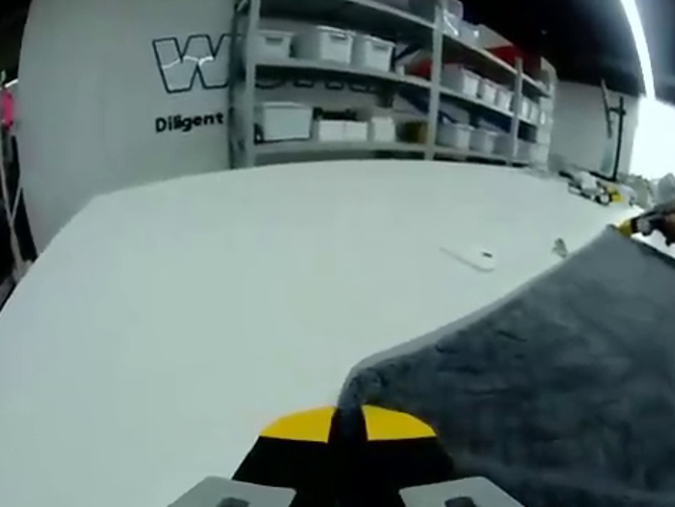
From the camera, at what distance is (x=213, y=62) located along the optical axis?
181.2cm

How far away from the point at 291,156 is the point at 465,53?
6.898 ft

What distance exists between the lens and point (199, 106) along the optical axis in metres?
1.907

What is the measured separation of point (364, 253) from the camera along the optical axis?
0.898 feet

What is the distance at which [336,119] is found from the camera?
8.361ft

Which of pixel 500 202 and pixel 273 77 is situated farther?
pixel 273 77

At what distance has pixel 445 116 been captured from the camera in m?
3.221

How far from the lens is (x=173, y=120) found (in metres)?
1.842

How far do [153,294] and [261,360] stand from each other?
113mm

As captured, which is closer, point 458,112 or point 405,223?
point 405,223

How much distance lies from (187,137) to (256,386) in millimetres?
2317

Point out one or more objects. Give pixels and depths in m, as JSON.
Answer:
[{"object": "white counter", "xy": [209, 319], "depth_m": 0.177}]

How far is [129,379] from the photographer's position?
123 mm

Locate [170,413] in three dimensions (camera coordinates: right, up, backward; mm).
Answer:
(-78, -72, -110)

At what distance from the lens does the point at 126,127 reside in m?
1.646

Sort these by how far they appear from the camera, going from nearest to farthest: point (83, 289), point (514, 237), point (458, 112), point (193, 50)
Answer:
1. point (83, 289)
2. point (514, 237)
3. point (193, 50)
4. point (458, 112)

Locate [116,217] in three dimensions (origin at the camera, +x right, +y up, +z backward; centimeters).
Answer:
(-33.8, 6.1, -37.2)

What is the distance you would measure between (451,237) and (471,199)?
229mm
